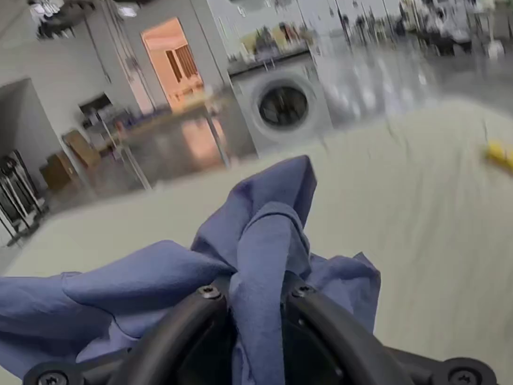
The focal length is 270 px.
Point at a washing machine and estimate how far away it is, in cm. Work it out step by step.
Position in the image: (264, 88)
Edge pixels: (244, 116), (322, 88)
Size in the image = sqrt((322 - 244)^2 + (116 - 88)^2) = 83 px
Real size ≈ 58.5 cm
Distance from the camera = focal length * real size / size in the image = 270 * 58.5 / 83 = 190.3 cm
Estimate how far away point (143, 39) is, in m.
6.086
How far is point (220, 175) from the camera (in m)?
0.914
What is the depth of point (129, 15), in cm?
576.2
